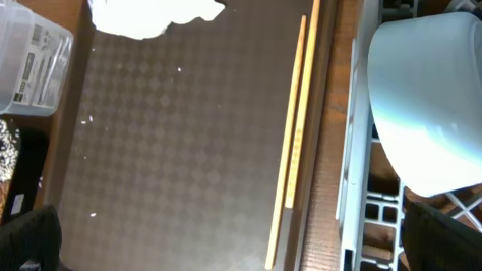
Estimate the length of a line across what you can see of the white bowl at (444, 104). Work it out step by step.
Physical span ≈ 10.1 cm
Edge pixels: (423, 17), (464, 187)
Apparent span = √((464 - 423)² + (187 - 17)²) = 175 px
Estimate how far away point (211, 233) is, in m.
0.327
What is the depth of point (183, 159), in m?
0.347
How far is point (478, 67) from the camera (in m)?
0.168
